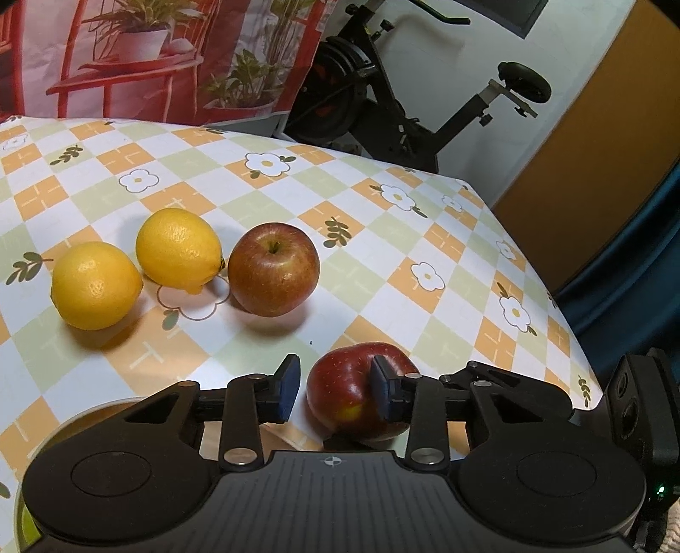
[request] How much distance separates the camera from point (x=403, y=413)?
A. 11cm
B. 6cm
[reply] A
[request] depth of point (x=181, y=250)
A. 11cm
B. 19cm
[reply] B
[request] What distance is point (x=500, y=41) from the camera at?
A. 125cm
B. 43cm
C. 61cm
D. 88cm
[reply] D
